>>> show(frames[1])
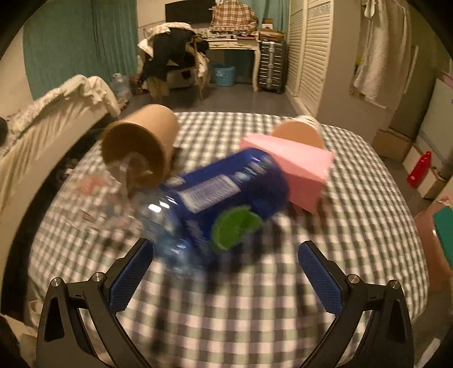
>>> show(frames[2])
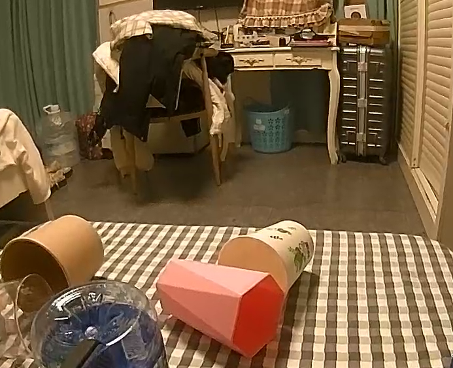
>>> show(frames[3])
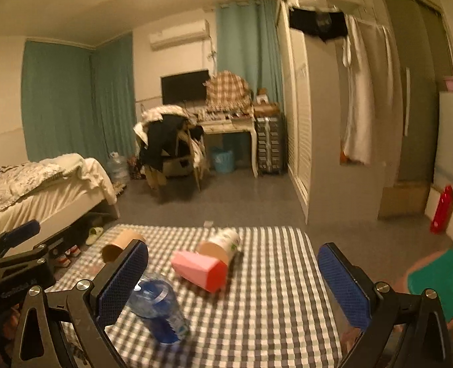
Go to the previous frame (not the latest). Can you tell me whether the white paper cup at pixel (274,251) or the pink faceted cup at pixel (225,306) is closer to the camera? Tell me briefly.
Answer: The pink faceted cup, it seems.
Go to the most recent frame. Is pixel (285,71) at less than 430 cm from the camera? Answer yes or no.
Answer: Yes.
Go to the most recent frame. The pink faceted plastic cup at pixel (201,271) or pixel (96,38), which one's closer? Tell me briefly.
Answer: The closer one is the pink faceted plastic cup at pixel (201,271).
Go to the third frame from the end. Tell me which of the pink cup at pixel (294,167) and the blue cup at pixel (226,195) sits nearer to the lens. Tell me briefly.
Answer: Going with the blue cup.
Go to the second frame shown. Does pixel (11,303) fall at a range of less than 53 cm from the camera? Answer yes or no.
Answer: Yes.
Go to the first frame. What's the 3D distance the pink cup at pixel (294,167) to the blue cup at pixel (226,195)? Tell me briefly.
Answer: 7.4 cm
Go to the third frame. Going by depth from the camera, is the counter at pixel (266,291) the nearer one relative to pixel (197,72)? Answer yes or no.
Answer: Yes.
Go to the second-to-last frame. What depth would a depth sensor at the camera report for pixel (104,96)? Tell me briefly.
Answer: Estimated at 196.9 cm.
